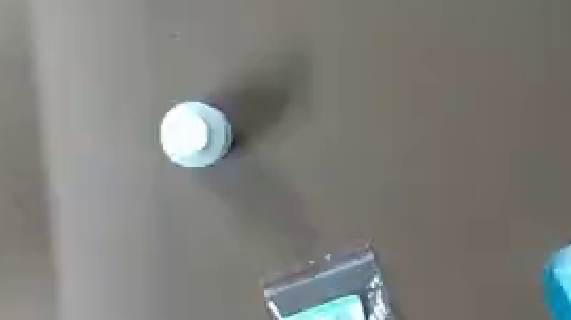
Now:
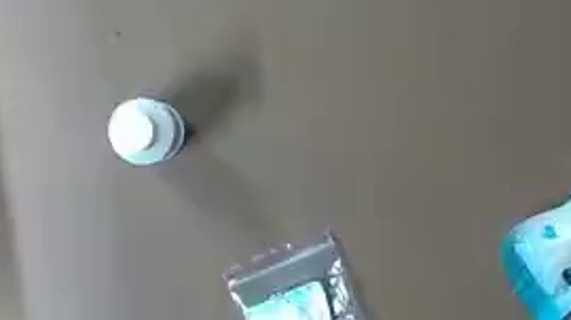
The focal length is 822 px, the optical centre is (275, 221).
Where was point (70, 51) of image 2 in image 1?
[122, 51]
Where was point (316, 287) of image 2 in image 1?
[353, 300]
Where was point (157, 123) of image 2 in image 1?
[211, 128]
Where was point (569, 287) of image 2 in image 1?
out of view
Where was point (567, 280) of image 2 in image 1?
out of view
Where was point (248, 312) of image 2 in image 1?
out of view
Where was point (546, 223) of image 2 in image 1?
out of view
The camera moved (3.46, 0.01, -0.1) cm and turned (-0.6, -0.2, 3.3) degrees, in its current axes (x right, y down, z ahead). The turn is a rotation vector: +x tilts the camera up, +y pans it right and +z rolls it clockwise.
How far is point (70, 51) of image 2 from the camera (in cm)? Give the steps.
In image 1: (122, 51)
Lens distortion: small
Without the rotation = (122, 51) rotated by (0.6, 0.2, -3.3) degrees = (115, 51)
Parallax in x = 115 − 70 = 45 px
Pixels from centre = 115 − 275 = -160 px
Depth = (focal length × move right − pixels from centre × move ahead) / parallax = (822 × 3.46 − (-160) × (-0.1)) / 45 = (2844.12 − 16) / 45 = 2828.12 / 45 = 62.8 cm
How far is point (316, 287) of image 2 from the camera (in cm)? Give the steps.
In image 1: (353, 300)
Lens distortion: small
Without the rotation = (353, 300) rotated by (0.6, 0.2, -3.3) degrees = (360, 287)
Parallax in x = 360 − 316 = 44 px
Pixels from centre = 360 − 275 = 85 px
Depth = (focal length × move right − pixels from centre × move ahead) / parallax = (822 × 3.46 − 85 × (-0.1)) / 44 = (2844.12 − (-8.5)) / 44 = 2852.62 / 44 = 64.8 cm
